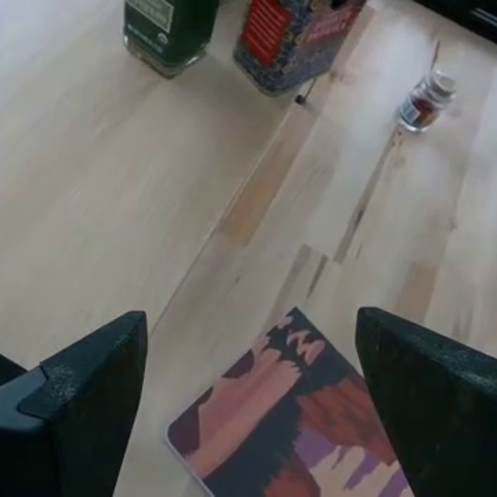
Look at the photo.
Prompt: On the image's horizontal axis, does the jar at (x=428, y=101) fall left or right of the book at (x=278, y=435)?
Response: right

Prompt: With an aperture of 0.7in, is the gripper wide enough for the jar at (x=428, y=101)?
Response: no

Prompt: In the image, to move the book at (x=278, y=435) to the jar at (x=428, y=101), is the direction down or up?
Response: up

